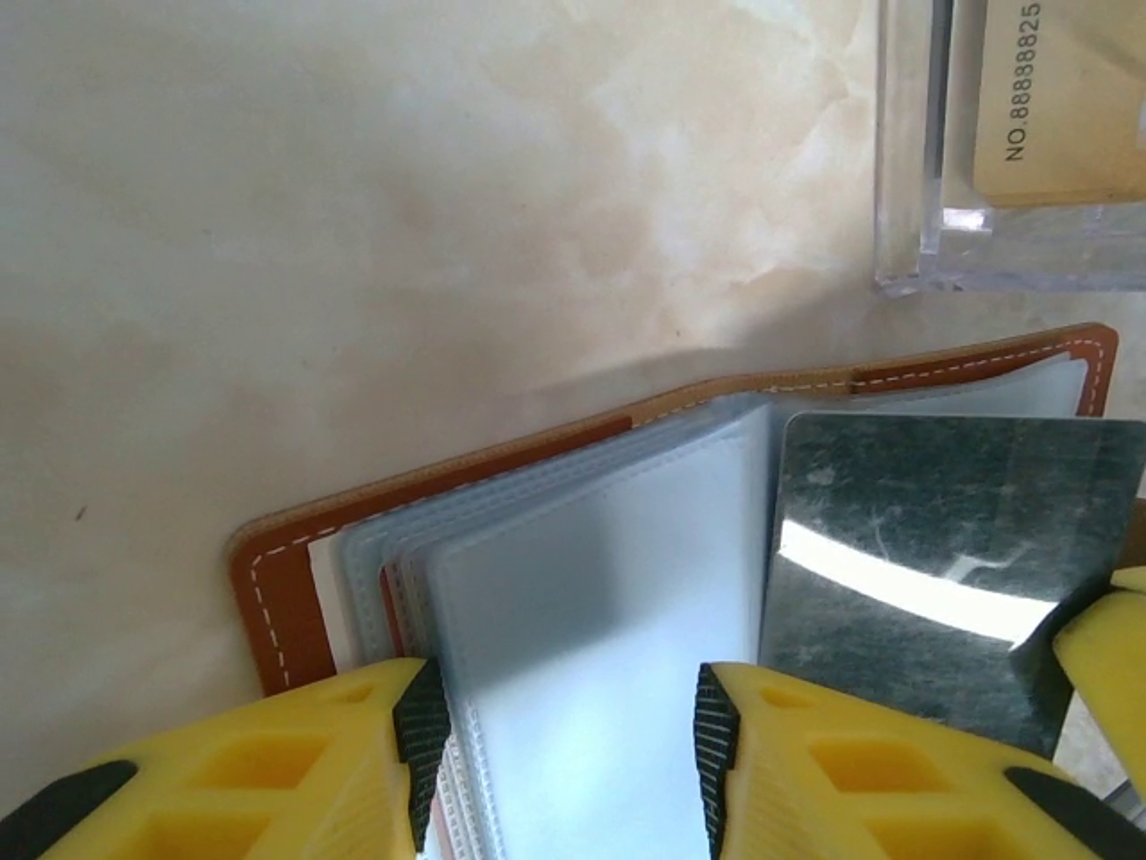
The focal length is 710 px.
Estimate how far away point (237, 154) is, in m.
0.071
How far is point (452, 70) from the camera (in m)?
0.080
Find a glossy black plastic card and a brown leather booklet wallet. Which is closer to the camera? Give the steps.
Glossy black plastic card: at (914, 581), depth ≈ 11.5 cm
Brown leather booklet wallet: at (271, 593), depth ≈ 8.5 cm
Compare the depths: 8.5 < 11.5
Closer to the camera: brown leather booklet wallet
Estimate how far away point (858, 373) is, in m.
0.139
